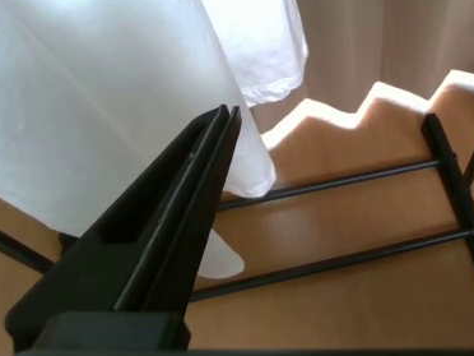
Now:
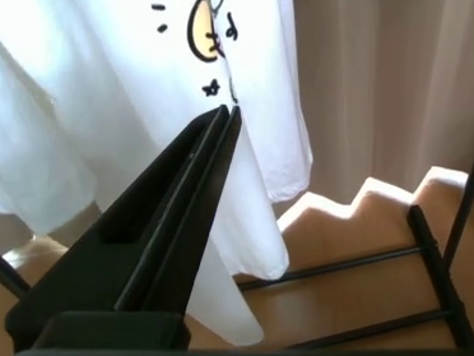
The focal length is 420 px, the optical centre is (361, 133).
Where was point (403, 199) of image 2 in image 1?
[417, 107]
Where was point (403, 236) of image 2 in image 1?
[416, 148]
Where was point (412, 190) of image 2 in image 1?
[427, 97]
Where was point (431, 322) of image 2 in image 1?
[448, 243]
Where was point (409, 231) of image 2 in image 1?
[424, 143]
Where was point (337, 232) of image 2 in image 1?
[339, 144]
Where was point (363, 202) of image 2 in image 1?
[371, 110]
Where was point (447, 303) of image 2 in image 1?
[468, 222]
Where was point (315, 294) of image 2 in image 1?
[315, 212]
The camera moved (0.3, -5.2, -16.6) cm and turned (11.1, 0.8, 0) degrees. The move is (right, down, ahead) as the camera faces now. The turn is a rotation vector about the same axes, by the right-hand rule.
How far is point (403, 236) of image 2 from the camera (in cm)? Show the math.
In image 1: (416, 148)
Lens distortion: small
With the camera's turn undone = (416, 148) rotated by (-11.1, -0.8, 0) degrees = (411, 231)
Parallax in x = 411 - 403 = 8 px, too small to triangulate
Estimated depth ≈ 110.1 cm
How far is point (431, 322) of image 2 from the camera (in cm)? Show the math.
In image 1: (448, 243)
Lens distortion: small
With the camera's turn undone = (448, 243) rotated by (-11.1, -0.8, 0) degrees = (448, 335)
Parallax in x = 448 - 431 = 17 px
Pixels from centre = 448 - 361 = 87 px
Depth = (focal length × move right - pixels from centre × move ahead) / parallax = (420 × 0.3 - 87 × (-16.6)) / 17 = (126 - (-1444.2)) / 17 = 1570.2 / 17 = 92.4 cm
